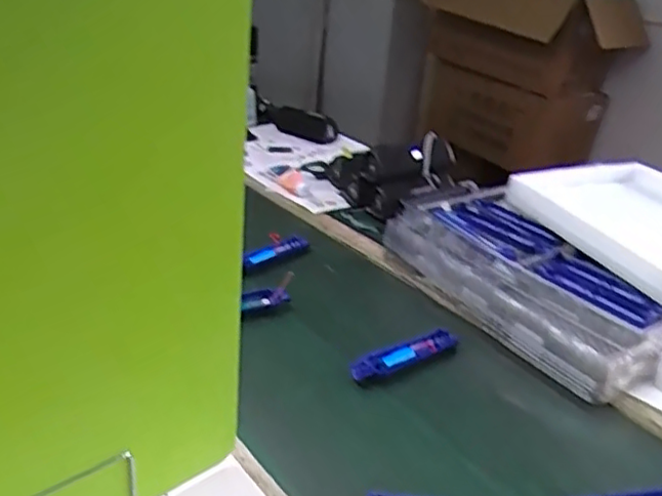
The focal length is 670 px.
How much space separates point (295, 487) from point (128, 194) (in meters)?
0.50

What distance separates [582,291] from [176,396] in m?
0.58

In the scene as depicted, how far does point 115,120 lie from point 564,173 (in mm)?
983

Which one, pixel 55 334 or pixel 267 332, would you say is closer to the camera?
pixel 55 334

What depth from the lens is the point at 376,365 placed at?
2.654ft

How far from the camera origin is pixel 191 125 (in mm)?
363

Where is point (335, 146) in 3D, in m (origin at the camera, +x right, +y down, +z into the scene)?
(0.011, -0.239, 1.568)

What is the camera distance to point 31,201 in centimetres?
34.0

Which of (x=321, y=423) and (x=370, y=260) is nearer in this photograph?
(x=321, y=423)

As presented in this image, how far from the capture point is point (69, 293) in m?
0.46

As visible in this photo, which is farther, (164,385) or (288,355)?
(288,355)

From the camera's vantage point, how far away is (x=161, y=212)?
0.45 m

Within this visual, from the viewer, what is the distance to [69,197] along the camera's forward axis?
1.201ft

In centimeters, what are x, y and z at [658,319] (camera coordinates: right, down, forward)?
(40.5, 8.8, 82.7)

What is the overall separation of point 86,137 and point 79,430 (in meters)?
0.34

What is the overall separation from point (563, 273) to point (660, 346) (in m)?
0.17

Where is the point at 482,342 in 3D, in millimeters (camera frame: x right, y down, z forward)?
(198, 124, 876)

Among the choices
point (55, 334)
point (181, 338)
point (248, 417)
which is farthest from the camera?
point (248, 417)

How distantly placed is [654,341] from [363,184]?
615 mm

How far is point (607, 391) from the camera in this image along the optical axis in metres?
0.79

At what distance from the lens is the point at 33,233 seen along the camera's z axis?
378 mm

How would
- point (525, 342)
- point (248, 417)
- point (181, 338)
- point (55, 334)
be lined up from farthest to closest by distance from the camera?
1. point (525, 342)
2. point (248, 417)
3. point (181, 338)
4. point (55, 334)

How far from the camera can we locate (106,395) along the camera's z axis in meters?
0.56
